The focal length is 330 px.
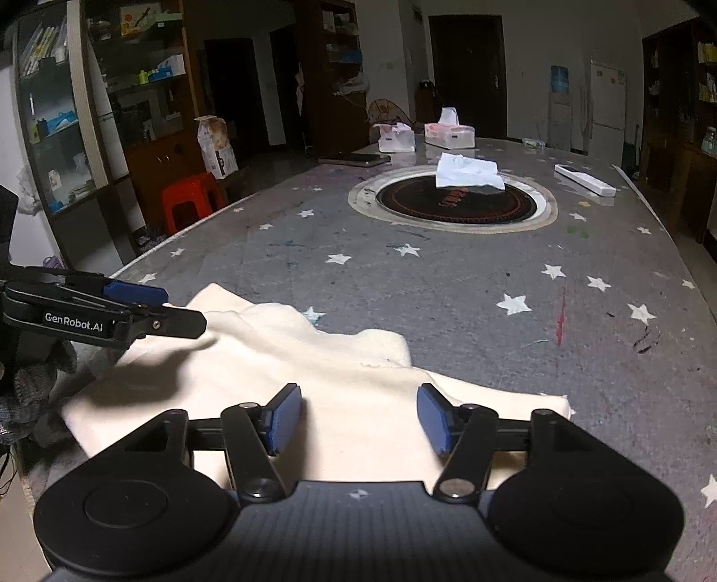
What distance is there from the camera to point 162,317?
0.171 metres

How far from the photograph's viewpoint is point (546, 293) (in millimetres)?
244

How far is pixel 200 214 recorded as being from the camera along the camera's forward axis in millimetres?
1768

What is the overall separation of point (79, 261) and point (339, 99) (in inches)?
128.72

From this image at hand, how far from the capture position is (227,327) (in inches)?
8.47

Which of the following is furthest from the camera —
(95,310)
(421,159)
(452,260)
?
(421,159)

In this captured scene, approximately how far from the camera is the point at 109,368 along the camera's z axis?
0.200 metres

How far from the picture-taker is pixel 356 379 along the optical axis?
173 mm

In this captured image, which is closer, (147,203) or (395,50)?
(147,203)

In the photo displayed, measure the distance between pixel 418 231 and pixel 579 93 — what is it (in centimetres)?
468.9

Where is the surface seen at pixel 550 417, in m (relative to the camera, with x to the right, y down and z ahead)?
(0.056, 0.032, 0.083)

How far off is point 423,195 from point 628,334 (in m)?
0.349

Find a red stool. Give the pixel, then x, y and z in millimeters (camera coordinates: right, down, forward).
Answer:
(191, 202), at (-1000, -646, 1742)

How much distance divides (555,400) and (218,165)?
2312mm

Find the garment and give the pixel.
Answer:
(278, 372)

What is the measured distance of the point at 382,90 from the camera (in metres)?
3.548

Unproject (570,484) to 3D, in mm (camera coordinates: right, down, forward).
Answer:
(40, 33, 46)

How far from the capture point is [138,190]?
1.638 meters

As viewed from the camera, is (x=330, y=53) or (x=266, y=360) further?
(x=330, y=53)
